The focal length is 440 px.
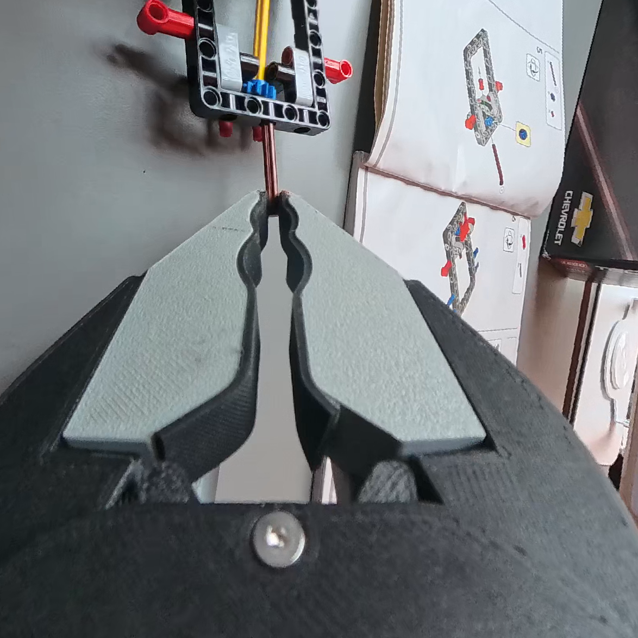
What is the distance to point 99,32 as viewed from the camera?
119 mm

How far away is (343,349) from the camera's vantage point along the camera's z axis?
82 mm

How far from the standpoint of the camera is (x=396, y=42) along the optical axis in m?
0.191

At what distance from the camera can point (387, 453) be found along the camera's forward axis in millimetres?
70

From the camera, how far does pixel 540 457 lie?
0.232 feet

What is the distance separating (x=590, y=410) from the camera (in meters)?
0.499

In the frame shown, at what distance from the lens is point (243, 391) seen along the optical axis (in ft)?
0.244

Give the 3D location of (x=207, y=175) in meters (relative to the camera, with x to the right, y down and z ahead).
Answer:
(-0.044, -0.056, 0.156)

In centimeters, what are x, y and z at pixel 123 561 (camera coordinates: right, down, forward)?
(-2.2, 2.6, 5.2)

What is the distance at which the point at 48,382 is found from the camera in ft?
0.233

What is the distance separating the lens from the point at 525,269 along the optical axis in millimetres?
340
